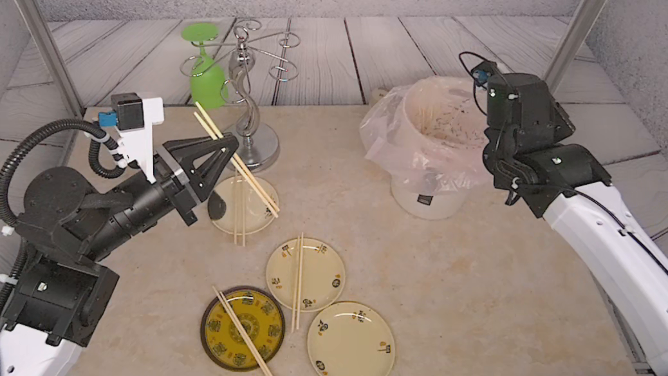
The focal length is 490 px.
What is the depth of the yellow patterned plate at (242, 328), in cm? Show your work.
Endpoints: (212, 298), (273, 358)
Real span ≈ 15.2 cm
Apparent span = √((273 - 212)² + (358 - 298)²) = 86 px
Depth = focal length × real span / apparent span = 490 × 15.2 / 86 = 86.6 cm
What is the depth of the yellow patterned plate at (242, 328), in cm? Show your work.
Endpoints: (213, 358), (272, 299)
Real span ≈ 14.4 cm
Apparent span = √((272 - 213)² + (358 - 299)²) = 83 px
Depth = focal length × real span / apparent span = 490 × 14.4 / 83 = 85.0 cm
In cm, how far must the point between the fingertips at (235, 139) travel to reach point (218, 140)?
2.4
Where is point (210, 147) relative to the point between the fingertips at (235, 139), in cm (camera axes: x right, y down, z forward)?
-2.6, 0.9, -2.2
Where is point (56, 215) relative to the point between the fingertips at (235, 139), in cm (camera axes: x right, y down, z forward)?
-14.5, 6.8, -13.7
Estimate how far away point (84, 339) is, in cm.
48.1
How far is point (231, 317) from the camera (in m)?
0.870
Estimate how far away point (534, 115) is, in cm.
56.2
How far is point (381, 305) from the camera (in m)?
0.904
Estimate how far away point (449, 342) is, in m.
0.863
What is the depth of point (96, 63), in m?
1.165
